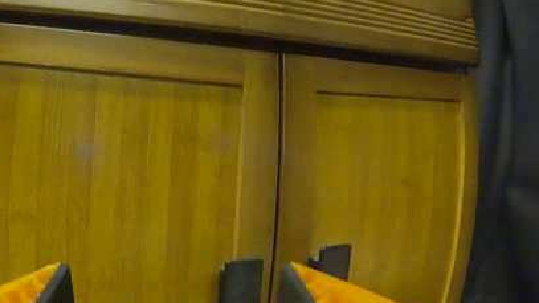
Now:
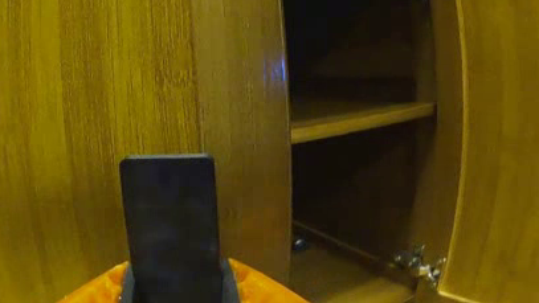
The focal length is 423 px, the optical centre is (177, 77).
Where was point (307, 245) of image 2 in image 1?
out of view
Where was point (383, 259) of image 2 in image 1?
out of view
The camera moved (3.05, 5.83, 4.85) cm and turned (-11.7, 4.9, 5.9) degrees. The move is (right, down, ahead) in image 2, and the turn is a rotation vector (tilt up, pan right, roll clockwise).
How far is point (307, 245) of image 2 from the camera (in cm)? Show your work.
Match in image 1: out of view, so can't triangulate
Estimated depth ≈ 60.2 cm
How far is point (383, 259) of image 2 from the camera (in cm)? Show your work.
Match in image 1: out of view, so can't triangulate
Estimated depth ≈ 45.9 cm
